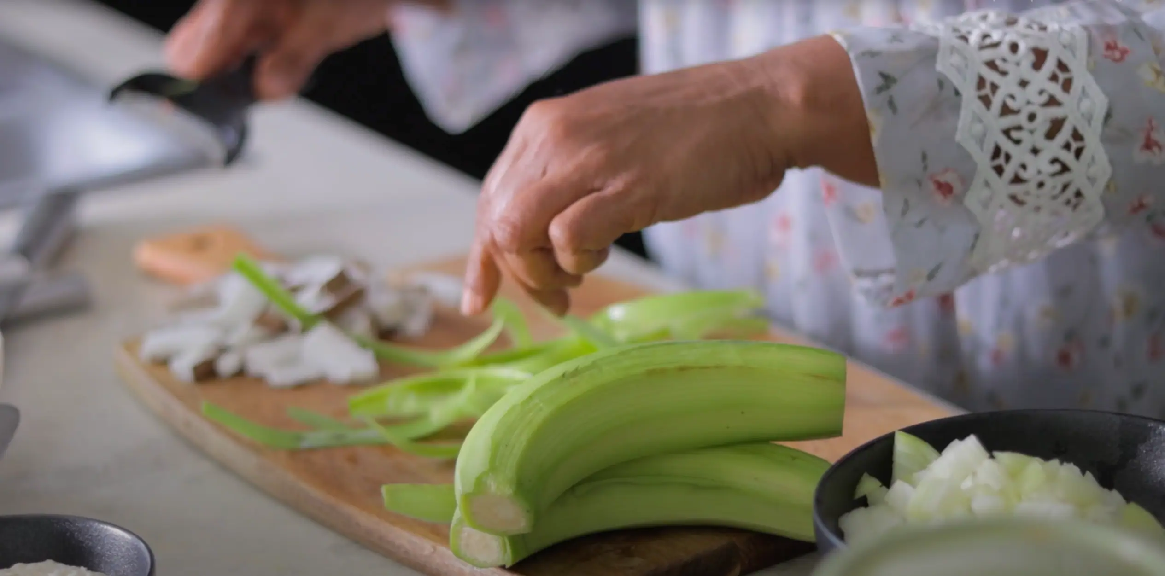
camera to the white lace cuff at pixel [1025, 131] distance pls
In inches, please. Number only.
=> 30.1
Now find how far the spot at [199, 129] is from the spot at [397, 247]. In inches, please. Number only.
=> 5.4
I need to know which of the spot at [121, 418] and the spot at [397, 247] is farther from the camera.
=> spot at [397, 247]
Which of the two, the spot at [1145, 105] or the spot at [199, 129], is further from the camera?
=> spot at [199, 129]
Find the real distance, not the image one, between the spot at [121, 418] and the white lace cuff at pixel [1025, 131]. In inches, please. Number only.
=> 17.3
